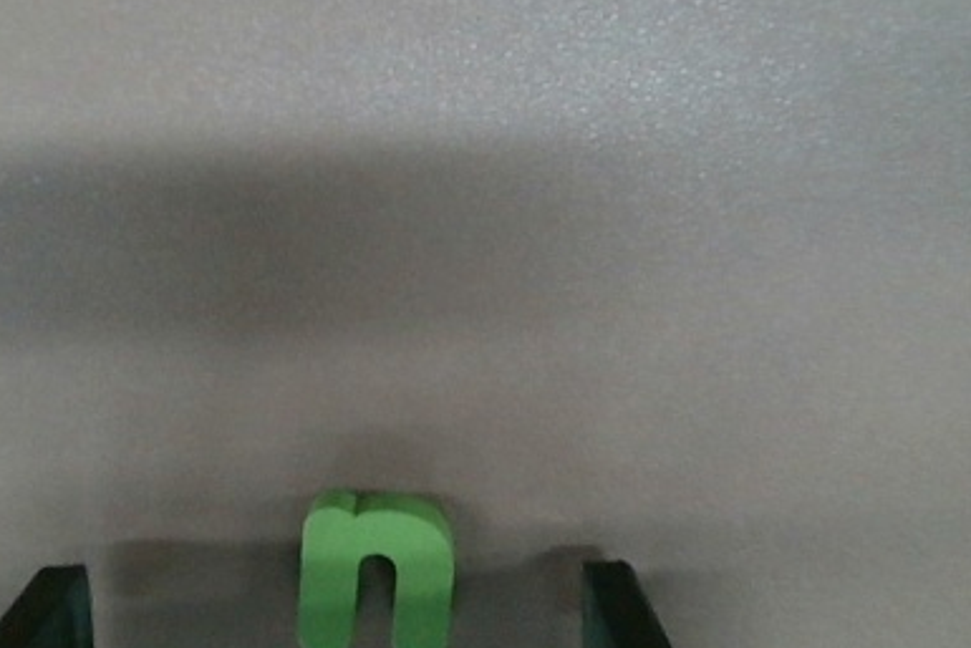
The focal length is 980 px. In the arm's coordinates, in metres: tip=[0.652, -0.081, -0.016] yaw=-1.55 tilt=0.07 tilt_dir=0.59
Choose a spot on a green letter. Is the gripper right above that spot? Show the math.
Green letter: pixel (349, 528)
Spot straight below the gripper: (337, 591)
Error right in the image ~ 0.004 m
Error up in the image ~ 0.018 m
Image right, in the arm's axes = (cos(yaw), sin(yaw)) = (cos(-1.55), sin(-1.55)) = (0.021, -1.000)
Image up, in the arm's axes = (-sin(yaw), cos(yaw)) = (1.000, 0.021)
Move = error right * image right + error up * image up = 0.004 * (0.021, -1.000) + 0.018 * (1.000, 0.021) = (0.018, -0.004) m
Goal = tip + move = (0.652, -0.081) + (0.018, -0.004) = (0.670, -0.085) m
Length of the move = sqrt(0.018**2 + (-0.004)**2) = 0.018 m
Lined up (within 0.02 m)? 0.018 < 0.02, so yes
